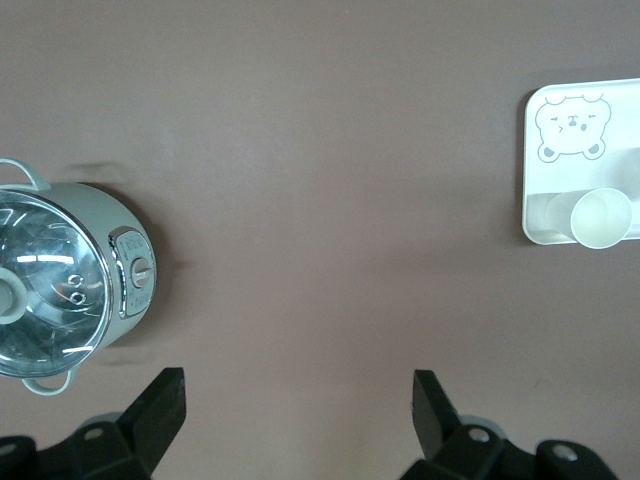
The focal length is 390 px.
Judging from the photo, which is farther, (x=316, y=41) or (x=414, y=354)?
(x=414, y=354)

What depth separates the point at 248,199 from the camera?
576 mm

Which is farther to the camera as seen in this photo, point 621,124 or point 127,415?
point 621,124

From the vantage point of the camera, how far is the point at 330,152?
1.835 ft

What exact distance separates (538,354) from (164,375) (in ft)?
2.034

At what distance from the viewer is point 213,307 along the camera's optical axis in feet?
2.000

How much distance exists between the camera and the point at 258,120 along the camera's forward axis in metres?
0.555

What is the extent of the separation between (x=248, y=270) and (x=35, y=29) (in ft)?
1.485

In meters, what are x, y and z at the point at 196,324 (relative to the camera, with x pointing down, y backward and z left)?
(0.128, -0.616, 0.202)

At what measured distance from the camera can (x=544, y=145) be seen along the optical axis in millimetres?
544

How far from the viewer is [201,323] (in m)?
0.615

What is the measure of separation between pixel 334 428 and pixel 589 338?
427mm

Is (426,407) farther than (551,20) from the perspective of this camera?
No

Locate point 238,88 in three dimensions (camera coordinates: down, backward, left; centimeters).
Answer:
(-22.1, -54.8, 12.0)

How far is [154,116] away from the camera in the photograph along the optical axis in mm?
559

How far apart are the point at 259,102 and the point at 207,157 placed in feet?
0.360

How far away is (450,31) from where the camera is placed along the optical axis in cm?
52.4

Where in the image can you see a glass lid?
(45, 290)
